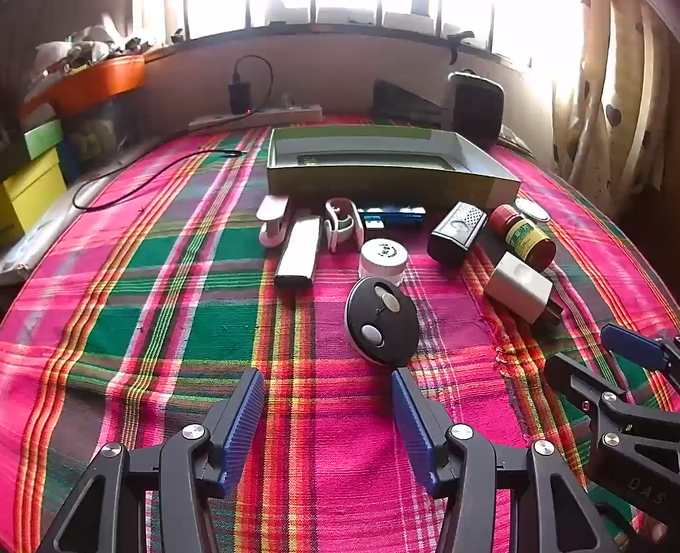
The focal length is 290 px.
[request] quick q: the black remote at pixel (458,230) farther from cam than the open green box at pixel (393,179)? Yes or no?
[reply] No.
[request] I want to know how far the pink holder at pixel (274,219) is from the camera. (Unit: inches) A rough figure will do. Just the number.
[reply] 7
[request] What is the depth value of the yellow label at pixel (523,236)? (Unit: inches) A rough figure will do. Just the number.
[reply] 7
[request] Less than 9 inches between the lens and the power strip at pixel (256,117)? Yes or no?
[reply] No.
